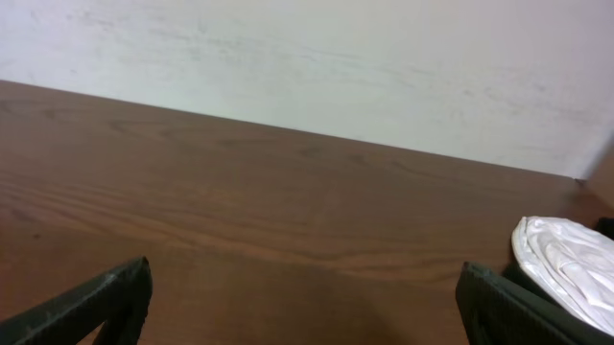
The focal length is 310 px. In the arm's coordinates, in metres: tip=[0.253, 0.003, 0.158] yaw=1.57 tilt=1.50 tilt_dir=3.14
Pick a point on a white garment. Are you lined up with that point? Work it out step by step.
White garment: at (563, 252)
Spot straight below the gripper: below the image
Offset right in the image ≈ 0.317 m
Offset up in the image ≈ 0.206 m
Image right, in the arm's axes = (cos(yaw), sin(yaw)) = (cos(1.57), sin(1.57)) = (0.001, 1.000)
Image up, in the arm's axes = (-sin(yaw), cos(yaw)) = (-1.000, 0.001)
Move = offset right * image right + offset up * image up = 0.317 * (0.001, 1.000) + 0.206 * (-1.000, 0.001) = (-0.206, 0.317) m
New position = tip + move = (0.253, 0.003) + (-0.206, 0.317) = (0.047, 0.320) m
Distance to move = sqrt((-0.206)^2 + 0.317^2) = 0.378 m
Lined up (within 0.02 m)? 0.378 >= 0.02, so no
